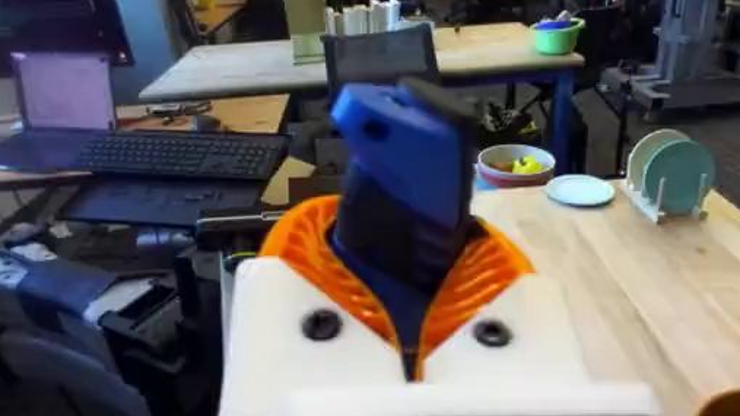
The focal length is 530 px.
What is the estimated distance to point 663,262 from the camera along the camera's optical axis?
0.728m

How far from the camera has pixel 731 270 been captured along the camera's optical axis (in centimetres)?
69.8

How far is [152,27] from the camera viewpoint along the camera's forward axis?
3006 millimetres

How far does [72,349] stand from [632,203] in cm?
81.5

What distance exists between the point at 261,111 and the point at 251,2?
2.980 m

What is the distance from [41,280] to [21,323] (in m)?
0.059

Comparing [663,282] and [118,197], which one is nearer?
[663,282]

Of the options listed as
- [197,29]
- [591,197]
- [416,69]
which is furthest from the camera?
[197,29]

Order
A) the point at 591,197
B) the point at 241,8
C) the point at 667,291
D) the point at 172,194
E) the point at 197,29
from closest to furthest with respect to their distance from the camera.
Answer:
the point at 667,291
the point at 591,197
the point at 172,194
the point at 197,29
the point at 241,8

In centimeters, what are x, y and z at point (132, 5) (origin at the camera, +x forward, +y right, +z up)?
(295.7, -130.0, 111.5)

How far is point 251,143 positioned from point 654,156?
0.770 m

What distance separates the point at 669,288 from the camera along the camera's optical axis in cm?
67.6

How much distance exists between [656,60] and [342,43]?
2839mm

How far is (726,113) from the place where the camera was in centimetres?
341.0

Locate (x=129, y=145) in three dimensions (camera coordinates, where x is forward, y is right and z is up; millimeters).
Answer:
(1159, -509, 134)

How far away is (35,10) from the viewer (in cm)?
171.1

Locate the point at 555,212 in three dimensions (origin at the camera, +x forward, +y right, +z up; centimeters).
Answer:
(87.2, 30.8, -0.7)

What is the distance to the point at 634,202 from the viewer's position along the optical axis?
87.6 centimetres

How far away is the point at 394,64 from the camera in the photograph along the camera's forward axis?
2054 mm

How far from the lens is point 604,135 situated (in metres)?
3.158

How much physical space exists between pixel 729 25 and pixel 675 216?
4.010 m

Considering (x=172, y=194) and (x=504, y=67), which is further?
(x=504, y=67)

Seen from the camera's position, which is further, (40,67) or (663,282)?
(40,67)
